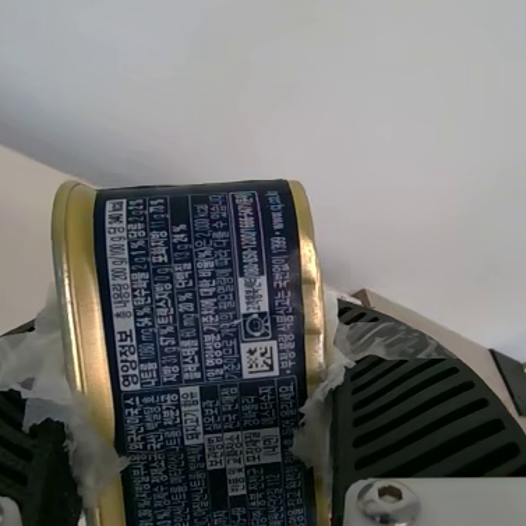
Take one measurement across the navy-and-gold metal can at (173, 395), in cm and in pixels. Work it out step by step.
Physical size ≈ 4.3 cm
Endpoints: (86, 407), (321, 377)
Size in pixels = √((321 − 86)² + (407 − 377)²) = 237 px
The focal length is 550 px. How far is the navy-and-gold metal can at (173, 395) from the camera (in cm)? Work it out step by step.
Depth = focal length × physical size / size in pixels = 550 × 4.3 / 237 = 10.0 cm
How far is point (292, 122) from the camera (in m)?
0.607
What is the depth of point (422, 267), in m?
0.960
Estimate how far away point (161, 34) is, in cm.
49.4
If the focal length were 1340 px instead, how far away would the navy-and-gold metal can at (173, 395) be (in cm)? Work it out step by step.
Depth = focal length × physical size / size in pixels = 1340 × 4.3 / 237 = 24.3 cm
